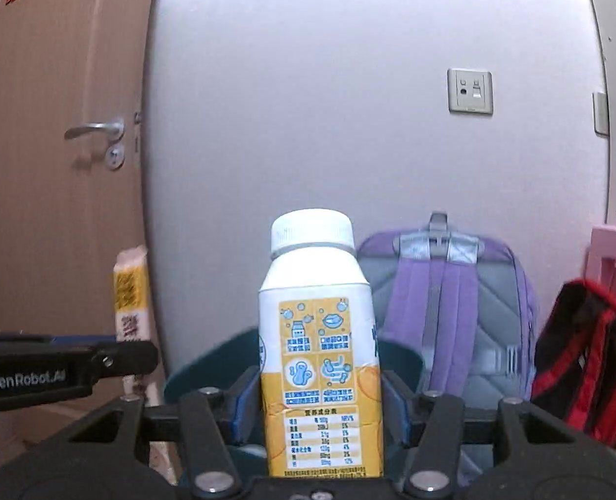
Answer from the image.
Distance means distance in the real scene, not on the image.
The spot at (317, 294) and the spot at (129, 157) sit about seventy-four centimetres from each other.
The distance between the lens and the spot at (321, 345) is twelve centimetres.
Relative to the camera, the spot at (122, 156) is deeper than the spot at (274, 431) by sixty centimetres.
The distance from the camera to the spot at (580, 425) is thirty-six centimetres.
